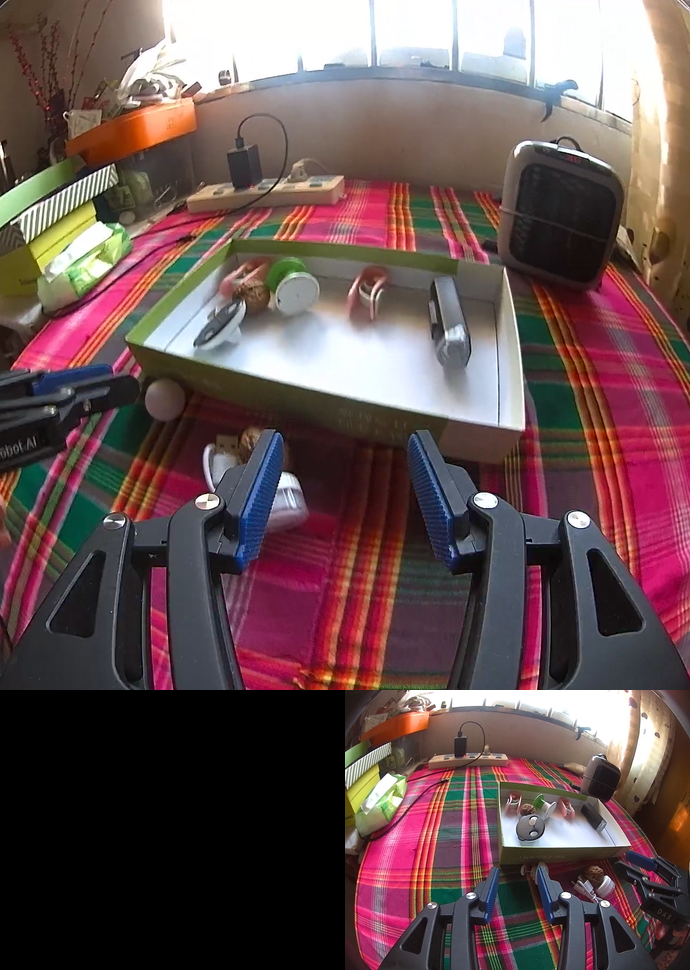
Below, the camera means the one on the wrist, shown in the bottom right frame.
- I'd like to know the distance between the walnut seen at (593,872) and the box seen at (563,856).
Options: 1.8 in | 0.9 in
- 1.8 in
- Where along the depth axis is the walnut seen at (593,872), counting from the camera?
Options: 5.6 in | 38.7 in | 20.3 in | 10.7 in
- 5.6 in
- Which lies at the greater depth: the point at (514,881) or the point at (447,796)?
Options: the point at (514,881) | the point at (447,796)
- the point at (447,796)
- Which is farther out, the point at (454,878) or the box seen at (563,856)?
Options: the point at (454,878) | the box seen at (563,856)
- the box seen at (563,856)
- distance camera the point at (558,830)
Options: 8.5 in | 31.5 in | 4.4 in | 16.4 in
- 8.5 in
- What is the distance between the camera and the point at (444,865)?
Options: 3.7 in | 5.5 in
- 5.5 in
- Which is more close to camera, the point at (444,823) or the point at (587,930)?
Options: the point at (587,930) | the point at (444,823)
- the point at (587,930)
